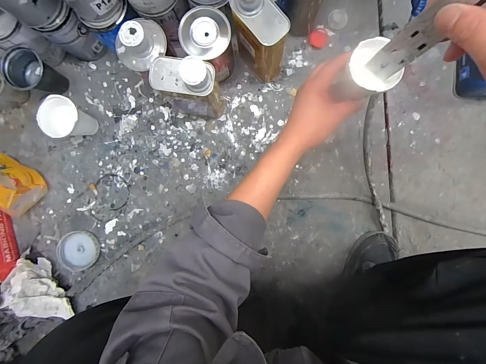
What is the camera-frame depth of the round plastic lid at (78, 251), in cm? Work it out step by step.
Edge pixels: (56, 251), (100, 251)
Real size across the line of sight ≈ 11.2 cm
Size in the image = 100 - 56 = 44 px
Focal length ≈ 250 px
Distance = focal length · real size / size in the image = 250 · 11.2 / 44 = 63.6 cm
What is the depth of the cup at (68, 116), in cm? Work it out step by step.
Edge pixels: (37, 122), (98, 122)
Real size across the line of sight ≈ 14.3 cm
Size in the image = 98 - 37 = 61 px
Distance = focal length · real size / size in the image = 250 · 14.3 / 61 = 58.6 cm
